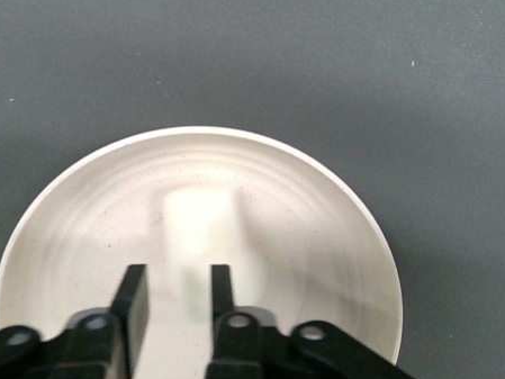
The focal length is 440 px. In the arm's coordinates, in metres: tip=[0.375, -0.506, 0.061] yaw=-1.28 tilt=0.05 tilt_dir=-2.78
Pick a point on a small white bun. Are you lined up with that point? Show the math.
Small white bun: at (201, 217)
Where the gripper would land: (186, 249)
Gap right in the image ≈ 0.008 m
Gap up in the image ≈ 0.017 m
Image right, in the arm's axes = (cos(yaw), sin(yaw)) = (cos(-1.28), sin(-1.28)) = (0.287, -0.958)
Image up, in the arm's axes = (-sin(yaw), cos(yaw)) = (0.958, 0.287)
Move = gap right · image right + gap up · image up = 0.008 · (0.287, -0.958) + 0.017 · (0.958, 0.287) = (0.019, -0.003) m
Target = tip + move = (0.375, -0.506) + (0.019, -0.003) = (0.394, -0.509) m
Length of the move = √(0.019² + (-0.003)²) = 0.019 m
Lined up (within 0.02 m)? 0.019 < 0.02, so yes
